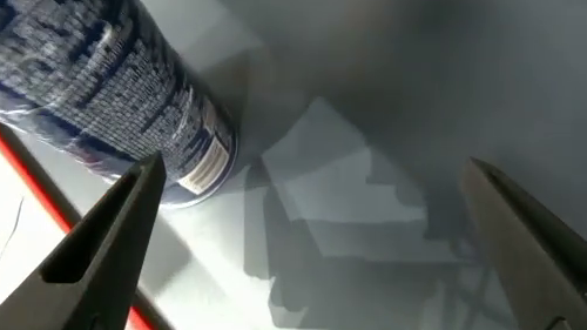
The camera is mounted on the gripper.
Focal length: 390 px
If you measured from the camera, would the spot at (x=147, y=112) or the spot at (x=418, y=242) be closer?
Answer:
I'd say the spot at (x=147, y=112).
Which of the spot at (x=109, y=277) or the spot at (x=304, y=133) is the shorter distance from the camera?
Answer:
The spot at (x=109, y=277) is closest.
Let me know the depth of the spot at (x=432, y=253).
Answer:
I'd say 7.9 inches.
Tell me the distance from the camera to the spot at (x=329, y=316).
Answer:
7.8 inches from the camera.
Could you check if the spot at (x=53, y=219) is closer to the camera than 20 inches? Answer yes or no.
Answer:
Yes.
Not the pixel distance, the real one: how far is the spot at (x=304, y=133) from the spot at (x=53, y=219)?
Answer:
Just about 5.9 inches.
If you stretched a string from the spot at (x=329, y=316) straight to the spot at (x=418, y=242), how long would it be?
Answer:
About 2.4 inches, straight-line.
